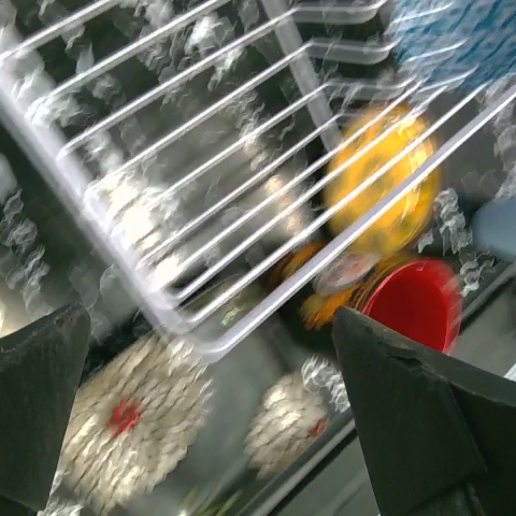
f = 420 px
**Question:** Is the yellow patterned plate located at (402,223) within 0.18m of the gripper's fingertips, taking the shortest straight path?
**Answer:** No

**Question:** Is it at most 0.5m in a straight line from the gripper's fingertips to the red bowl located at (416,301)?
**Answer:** Yes

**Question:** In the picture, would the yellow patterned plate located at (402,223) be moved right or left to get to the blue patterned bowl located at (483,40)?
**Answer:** Right

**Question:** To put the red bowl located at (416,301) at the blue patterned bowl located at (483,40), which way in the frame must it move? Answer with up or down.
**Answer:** Up

